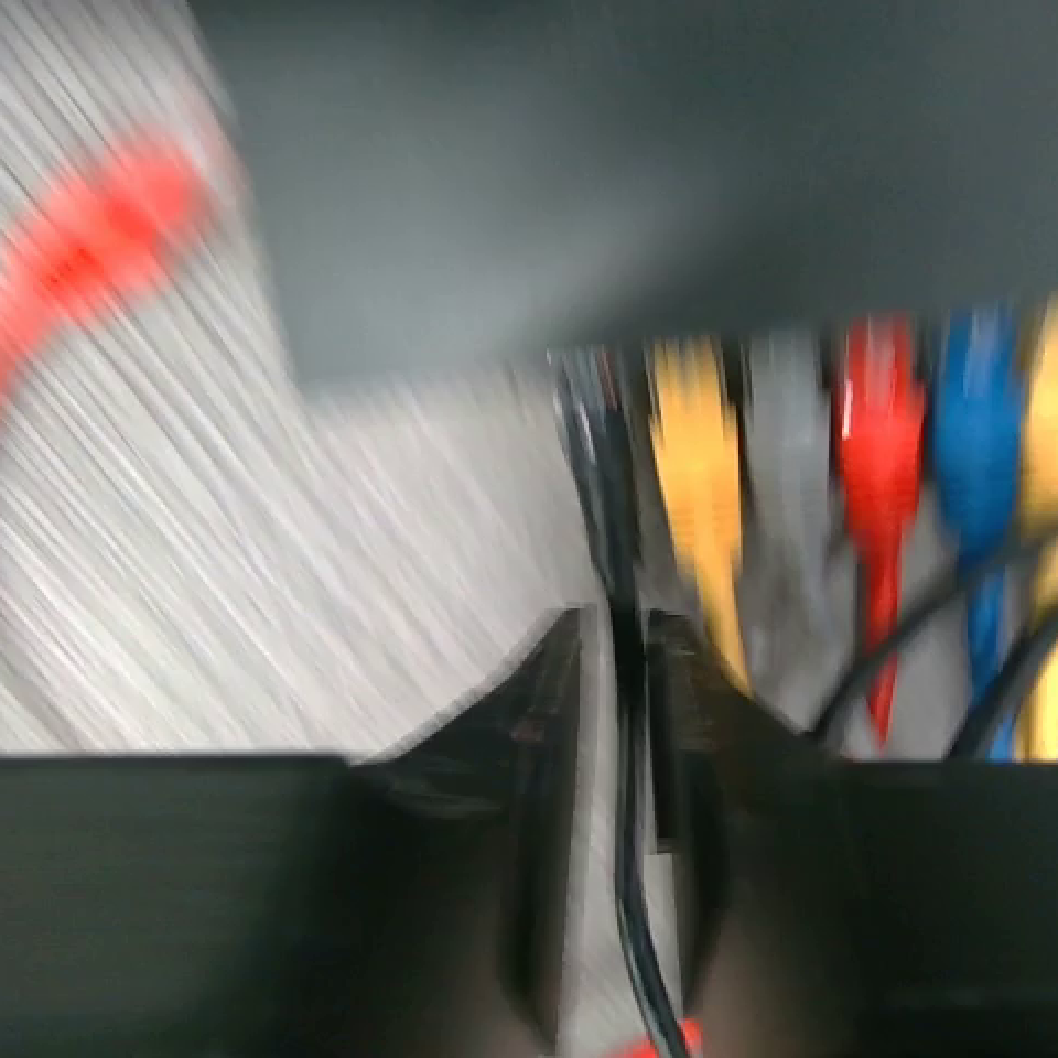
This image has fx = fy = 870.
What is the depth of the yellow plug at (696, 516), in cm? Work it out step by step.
Actual size ≈ 1.1 cm
Edges: (668, 518), (739, 514)
Apparent size = sqrt((739 - 668)^2 + (518 - 514)^2) = 71 px
Distance from the camera = focal length * actual size / apparent size = 870 * 1.1 / 71 = 13.5 cm
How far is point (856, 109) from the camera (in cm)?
11.0
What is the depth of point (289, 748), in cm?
17.6
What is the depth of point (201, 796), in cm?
3.3
